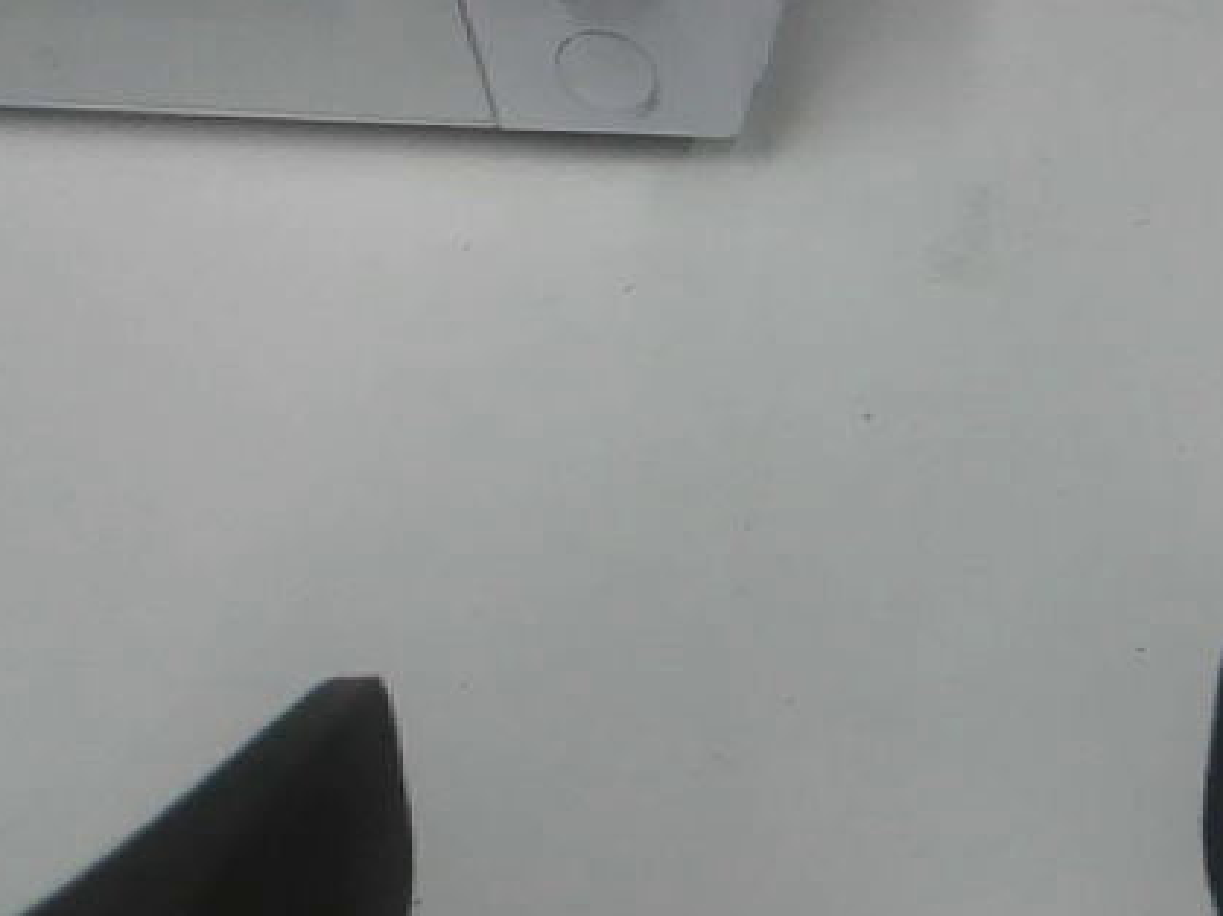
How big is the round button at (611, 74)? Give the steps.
Actual size ~ 3.5 cm
Edges: (558, 74), (655, 74)
Size in pixels = 655 - 558 = 97 px
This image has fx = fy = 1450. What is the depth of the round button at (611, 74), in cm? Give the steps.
Distance from the camera = focal length * actual size / size in pixels = 1450 * 3.5 / 97 = 52.3 cm
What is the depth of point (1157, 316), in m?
0.480
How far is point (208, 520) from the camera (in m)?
0.443
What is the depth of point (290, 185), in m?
0.537
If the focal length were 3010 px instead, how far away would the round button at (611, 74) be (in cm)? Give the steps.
Distance from the camera = focal length * actual size / size in pixels = 3010 * 3.5 / 97 = 108.6 cm
